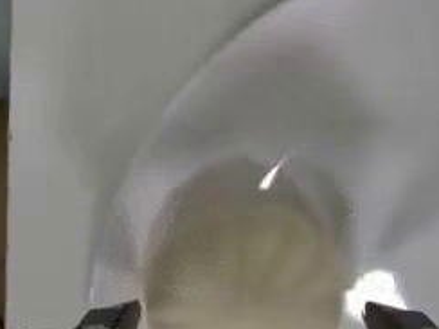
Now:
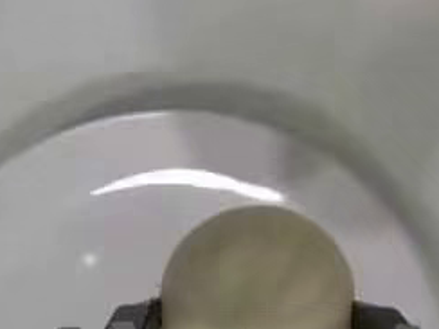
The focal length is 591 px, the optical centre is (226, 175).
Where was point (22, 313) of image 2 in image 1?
hidden
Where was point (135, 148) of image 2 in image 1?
[307, 46]
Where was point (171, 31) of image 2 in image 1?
out of view
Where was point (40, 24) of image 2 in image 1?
out of view
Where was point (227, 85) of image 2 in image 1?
out of view
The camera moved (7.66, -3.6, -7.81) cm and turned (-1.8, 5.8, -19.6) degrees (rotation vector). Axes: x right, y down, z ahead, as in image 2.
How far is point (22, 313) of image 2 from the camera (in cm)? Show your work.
Same point in image 1: hidden, so can't triangulate
Depth by eye ≈ 34.3 cm
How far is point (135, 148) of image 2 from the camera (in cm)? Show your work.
Same point in image 1: (307, 46)
Lens distortion: small
Corrected for the turn = (307, 46) rotated by (1.8, -5.8, 19.6) degrees = (290, 53)
Disparity in x = 290 − 135 = 155 px
Pixels from centre = 290 − 226 = 64 px
Depth = (focal length × move right − pixels from centre × move ahead) ÷ disparity = (591 × 7.66 − 64 × (-7.81)) ÷ 155 = (4527.06 − (-499.84)) ÷ 155 = 5026.9 ÷ 155 = 32.4 cm
